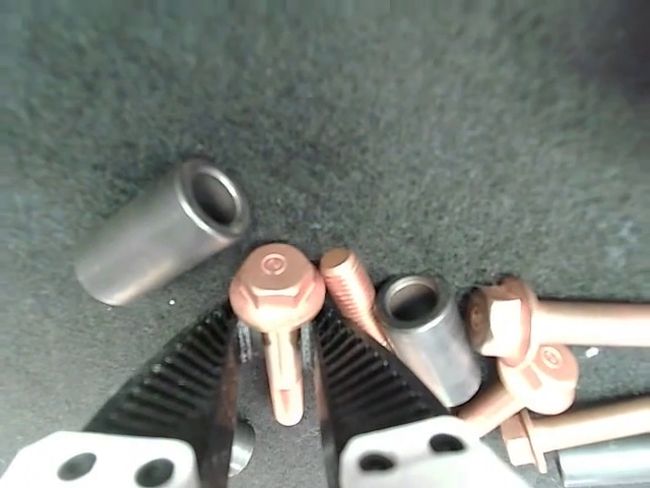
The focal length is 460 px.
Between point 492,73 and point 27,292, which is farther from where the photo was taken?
point 27,292

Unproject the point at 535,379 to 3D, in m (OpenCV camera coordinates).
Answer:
(0.052, 0.033, 0.110)

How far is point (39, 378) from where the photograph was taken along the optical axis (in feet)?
0.494

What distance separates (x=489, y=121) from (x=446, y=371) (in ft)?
0.182

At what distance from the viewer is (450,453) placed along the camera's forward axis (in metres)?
0.076

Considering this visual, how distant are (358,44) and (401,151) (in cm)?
2.1

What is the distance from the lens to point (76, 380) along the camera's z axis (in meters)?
0.149

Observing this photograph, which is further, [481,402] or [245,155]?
[481,402]

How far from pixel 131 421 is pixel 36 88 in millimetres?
65

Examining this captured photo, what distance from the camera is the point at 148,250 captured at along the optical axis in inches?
3.70

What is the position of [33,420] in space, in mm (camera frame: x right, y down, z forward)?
(-103, 66, 168)

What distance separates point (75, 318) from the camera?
0.130m

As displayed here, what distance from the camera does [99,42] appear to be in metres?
0.083

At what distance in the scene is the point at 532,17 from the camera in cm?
7.3

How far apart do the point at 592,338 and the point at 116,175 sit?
11.1cm

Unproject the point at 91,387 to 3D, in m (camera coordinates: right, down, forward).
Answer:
(-0.072, 0.048, 0.150)

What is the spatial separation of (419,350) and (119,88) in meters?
0.082

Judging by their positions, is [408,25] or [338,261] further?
[338,261]

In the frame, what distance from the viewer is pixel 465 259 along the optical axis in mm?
102

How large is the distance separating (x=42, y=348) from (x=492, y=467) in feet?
0.426

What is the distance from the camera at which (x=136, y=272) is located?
0.098 metres
